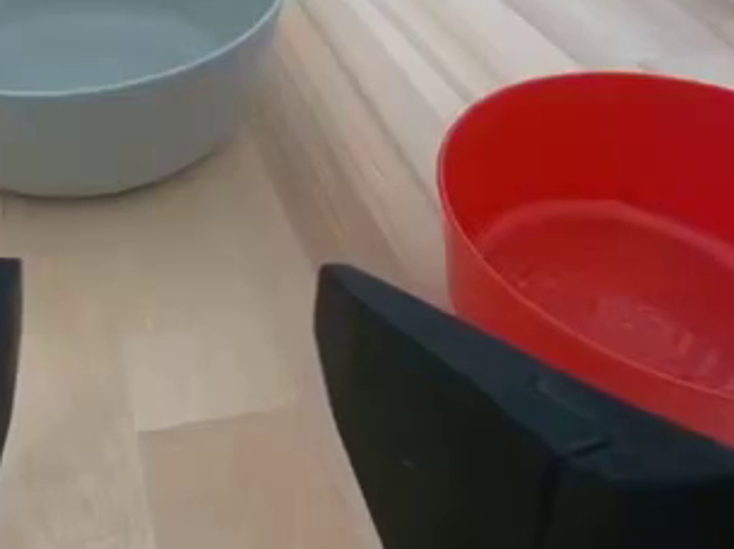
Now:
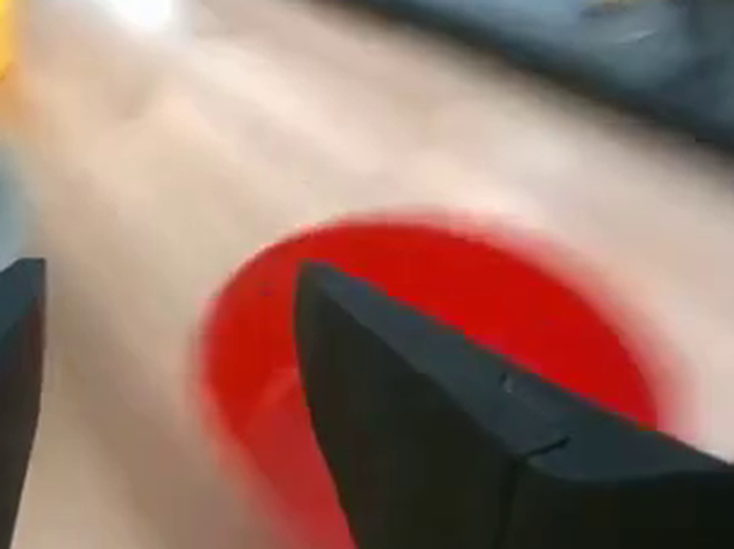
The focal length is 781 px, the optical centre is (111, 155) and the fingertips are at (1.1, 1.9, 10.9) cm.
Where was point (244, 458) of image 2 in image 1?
[481, 264]
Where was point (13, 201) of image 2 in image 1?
out of view
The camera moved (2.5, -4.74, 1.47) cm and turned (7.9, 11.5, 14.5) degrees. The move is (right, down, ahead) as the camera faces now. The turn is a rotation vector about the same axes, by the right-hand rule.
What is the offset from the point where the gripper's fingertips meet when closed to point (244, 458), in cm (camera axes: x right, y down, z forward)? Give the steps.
Same point in image 1: (481, 264)
Lens distortion: small
Corrected for the turn = (481, 264) rotated by (-7.9, -11.5, -14.5) degrees = (338, 290)
Parallax in y = 290 - 458 = -168 px
Pixels from centre = 290 - 155 = 135 px
Depth = (focal length * move down - pixels from centre * move ahead) / parallax = (781 * (-4.74) - 135 * 1.47) / (-168) = (-3701.94 - 198.45) / (-168) = -3900.39 / (-168) = 23.2 cm
Right of the camera = (x - centre x) * depth / focal length = (244 - 111) * 23.2 / 781 = 4.0 cm
Down from the camera = (y - centre y) * depth / focal length = (458 - 155) * 23.2 / 781 = 9.0 cm
From the fingertips = (right, down, depth) - fingertips = (4.0, 9.0, 23.2) - (1.1, 1.9, 10.9) = (2.9, 7.1, 12.3) cm
Between the fingers? no
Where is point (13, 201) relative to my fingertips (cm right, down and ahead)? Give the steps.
Same point in image 1: out of view, so can't triangulate
Estimated depth ≈ 29.7 cm
Right of the camera = (x - centre x) * depth / focal length = (13 - 111) * 29.7 / 781 = -3.7 cm
Down from the camera = (y - centre y) * depth / focal length = (201 - 155) * 29.7 / 781 = 1.7 cm
From the fingertips = (right, down, depth) - fingertips = (-3.7, 1.7, 29.7) - (1.1, 1.9, 10.9) = (-4.8, -0.2, 18.8) cm
Between the fingers? no
